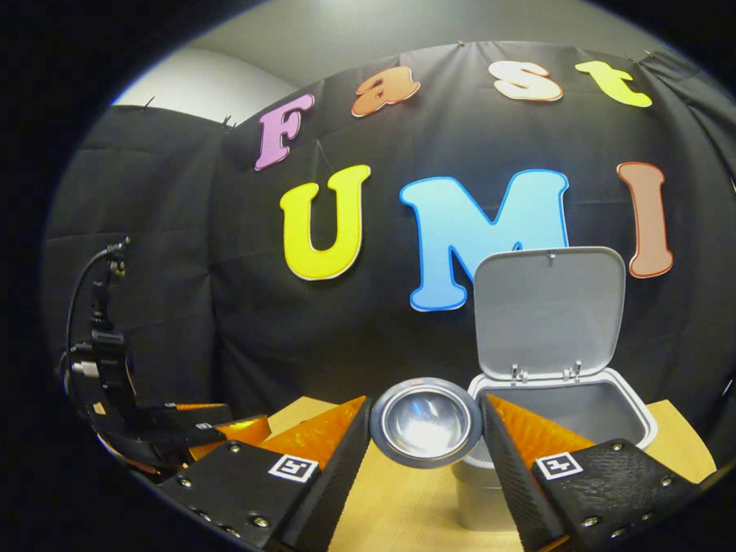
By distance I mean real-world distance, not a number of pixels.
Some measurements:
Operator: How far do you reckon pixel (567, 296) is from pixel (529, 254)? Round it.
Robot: 7 cm
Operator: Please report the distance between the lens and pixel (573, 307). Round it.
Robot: 22 cm
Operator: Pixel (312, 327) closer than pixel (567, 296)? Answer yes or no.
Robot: no
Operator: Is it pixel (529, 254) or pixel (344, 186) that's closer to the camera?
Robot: pixel (529, 254)
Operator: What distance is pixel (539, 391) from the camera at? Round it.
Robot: 25 cm
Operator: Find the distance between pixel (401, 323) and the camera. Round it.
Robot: 53 cm
